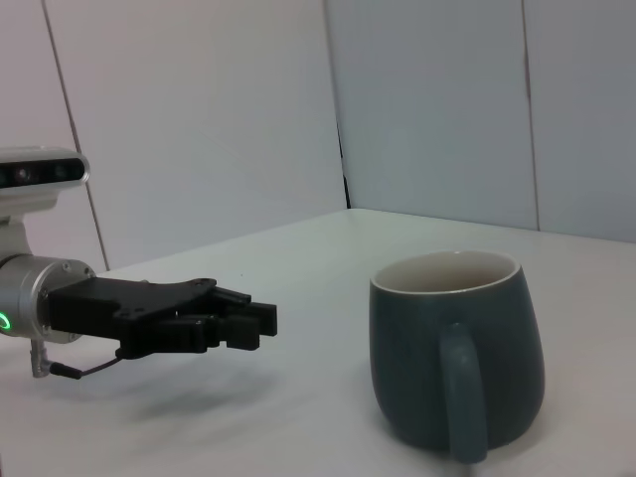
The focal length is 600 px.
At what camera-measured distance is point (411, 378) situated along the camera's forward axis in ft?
1.005

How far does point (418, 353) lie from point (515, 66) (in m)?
0.490

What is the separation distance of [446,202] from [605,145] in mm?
250

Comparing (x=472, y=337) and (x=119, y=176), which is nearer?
(x=472, y=337)

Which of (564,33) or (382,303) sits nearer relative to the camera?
(382,303)

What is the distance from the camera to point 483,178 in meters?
0.766

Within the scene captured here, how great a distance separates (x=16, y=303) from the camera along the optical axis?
38.8 centimetres

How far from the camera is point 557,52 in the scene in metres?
0.635

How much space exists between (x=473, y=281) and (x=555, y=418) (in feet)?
0.282

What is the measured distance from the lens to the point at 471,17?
71.8 centimetres

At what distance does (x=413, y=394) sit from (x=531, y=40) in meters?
0.493

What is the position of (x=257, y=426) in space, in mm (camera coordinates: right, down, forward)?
(-41, 115, 370)

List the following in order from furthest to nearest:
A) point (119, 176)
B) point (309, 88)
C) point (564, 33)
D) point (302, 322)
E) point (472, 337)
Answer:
point (309, 88), point (119, 176), point (564, 33), point (302, 322), point (472, 337)

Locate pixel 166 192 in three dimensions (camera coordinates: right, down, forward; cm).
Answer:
(-22.8, -6.9, 86.9)

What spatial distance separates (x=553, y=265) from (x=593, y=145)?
14.0 centimetres

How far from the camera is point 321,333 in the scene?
1.654 feet

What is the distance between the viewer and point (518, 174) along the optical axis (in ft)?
2.358

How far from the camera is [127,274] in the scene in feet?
2.649

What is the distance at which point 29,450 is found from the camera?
1.257ft

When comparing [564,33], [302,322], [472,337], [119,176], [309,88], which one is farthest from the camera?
[309,88]

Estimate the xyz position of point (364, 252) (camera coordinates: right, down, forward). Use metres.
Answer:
(0.049, 0.016, 0.742)

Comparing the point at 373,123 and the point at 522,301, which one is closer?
the point at 522,301

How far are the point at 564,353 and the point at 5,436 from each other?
37.9 cm
